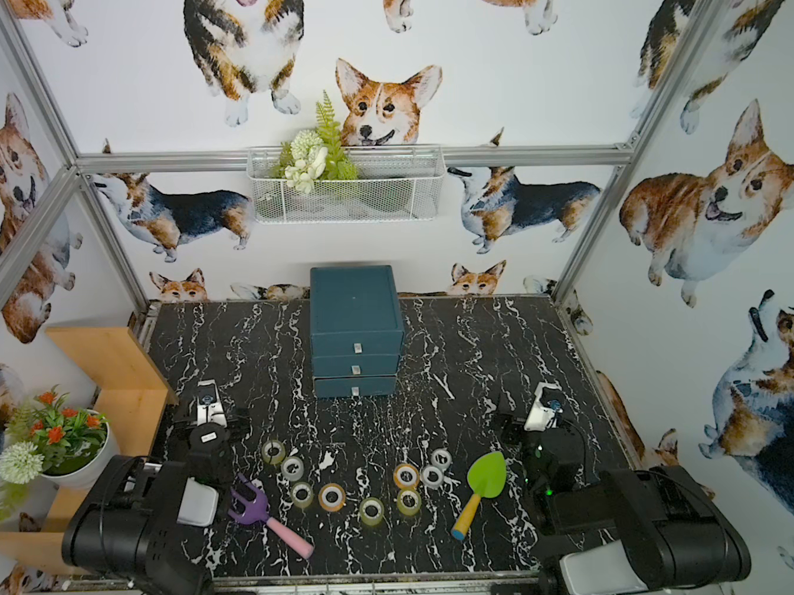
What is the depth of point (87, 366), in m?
0.890
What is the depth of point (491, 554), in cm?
81.7
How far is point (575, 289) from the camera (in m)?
1.229
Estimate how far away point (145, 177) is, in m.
0.987
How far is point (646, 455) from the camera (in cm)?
96.2
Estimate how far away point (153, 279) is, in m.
1.213
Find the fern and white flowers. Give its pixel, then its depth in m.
(308, 157), 0.807 m
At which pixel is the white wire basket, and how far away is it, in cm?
(393, 184), 86.2 cm
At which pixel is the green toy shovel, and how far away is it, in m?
(487, 476), 0.916 m
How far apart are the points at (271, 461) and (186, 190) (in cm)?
64.4
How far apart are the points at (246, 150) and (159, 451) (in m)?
0.660
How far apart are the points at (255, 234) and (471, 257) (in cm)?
56.4
